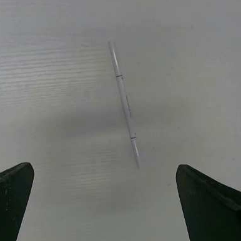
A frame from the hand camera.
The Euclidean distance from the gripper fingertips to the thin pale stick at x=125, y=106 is 15 centimetres.
